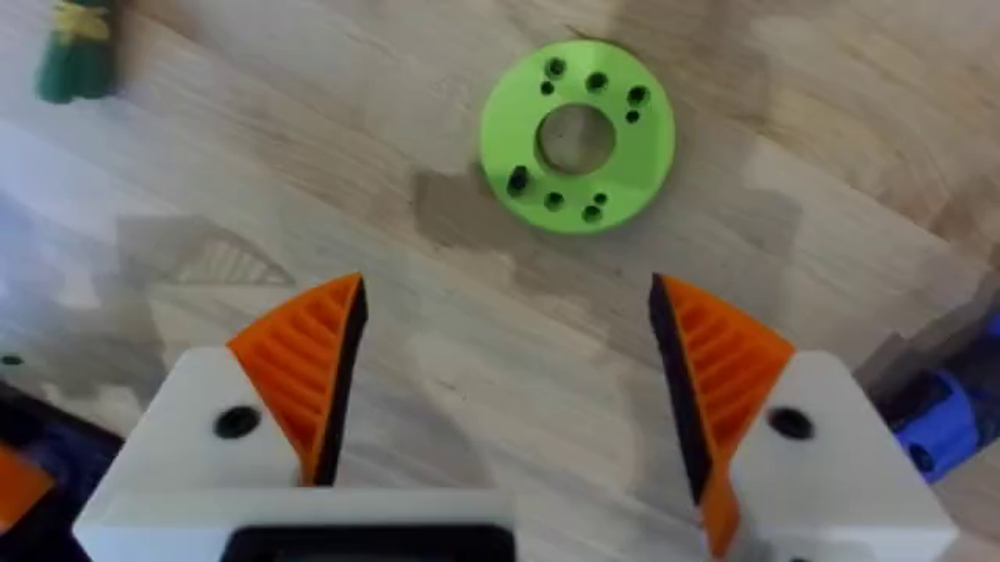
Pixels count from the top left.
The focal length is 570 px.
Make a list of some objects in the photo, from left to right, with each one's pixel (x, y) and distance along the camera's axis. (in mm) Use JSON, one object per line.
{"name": "green tied bundle", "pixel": [78, 61], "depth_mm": 272}
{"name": "green plastic ring", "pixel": [603, 75], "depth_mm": 251}
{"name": "blue plastic part", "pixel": [946, 436], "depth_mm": 279}

